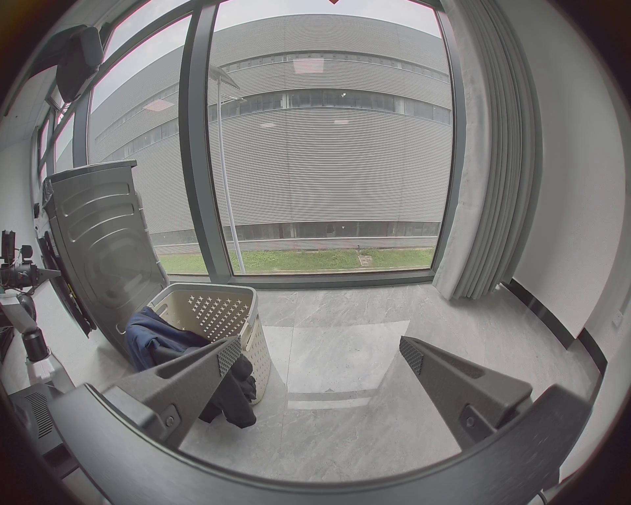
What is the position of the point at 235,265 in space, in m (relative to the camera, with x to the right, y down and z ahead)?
(-0.538, 0.087, 1.089)

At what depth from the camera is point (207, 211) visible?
830 mm

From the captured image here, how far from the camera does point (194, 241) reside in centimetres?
98.4

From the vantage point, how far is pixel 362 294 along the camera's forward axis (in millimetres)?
998

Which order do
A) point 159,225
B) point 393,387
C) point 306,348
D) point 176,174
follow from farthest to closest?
point 159,225
point 176,174
point 306,348
point 393,387

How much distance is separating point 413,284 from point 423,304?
7.92 inches

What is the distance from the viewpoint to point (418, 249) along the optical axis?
41.65 inches

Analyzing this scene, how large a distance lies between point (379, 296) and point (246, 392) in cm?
85.7

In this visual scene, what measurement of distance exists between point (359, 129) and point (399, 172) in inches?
12.84

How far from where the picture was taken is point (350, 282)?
105.5 cm

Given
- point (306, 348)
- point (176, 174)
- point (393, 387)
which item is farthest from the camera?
point (176, 174)

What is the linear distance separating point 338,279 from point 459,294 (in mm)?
757

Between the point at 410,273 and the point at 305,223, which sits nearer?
the point at 305,223

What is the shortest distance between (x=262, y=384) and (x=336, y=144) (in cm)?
108.8

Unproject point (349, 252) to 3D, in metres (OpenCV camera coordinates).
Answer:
(0.211, -0.002, 1.058)

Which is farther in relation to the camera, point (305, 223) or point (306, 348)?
point (305, 223)

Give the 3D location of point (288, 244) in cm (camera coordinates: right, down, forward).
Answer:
(-16.6, -4.6, 103.1)

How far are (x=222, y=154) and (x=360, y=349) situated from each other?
119.1 cm

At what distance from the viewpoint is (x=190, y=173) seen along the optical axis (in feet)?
2.218

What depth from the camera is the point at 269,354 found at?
0.647 meters

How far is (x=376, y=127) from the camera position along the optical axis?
2.444ft

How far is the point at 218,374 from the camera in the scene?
77mm
